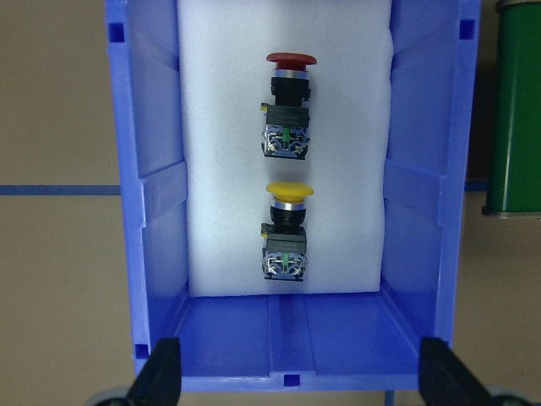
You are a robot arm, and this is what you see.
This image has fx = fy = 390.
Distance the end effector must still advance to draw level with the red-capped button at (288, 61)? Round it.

6 inches

